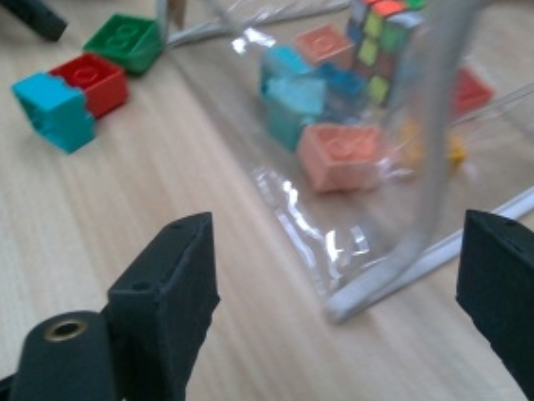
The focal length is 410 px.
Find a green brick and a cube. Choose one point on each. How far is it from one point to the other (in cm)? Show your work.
Green brick: at (127, 42), depth ≈ 26.8 cm
Cube: at (88, 72), depth ≈ 24.8 cm
Gap across the image ≈ 3.1 cm
Depth gap = 26.8 - 24.8 = 2.0 cm
Straight-line distance = sqrt(gap across the image^2 + depth gap^2) = sqrt(3.1^2 + 2.0^2) = 3.7 cm
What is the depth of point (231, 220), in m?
0.215
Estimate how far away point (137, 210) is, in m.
0.213
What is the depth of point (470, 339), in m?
0.186
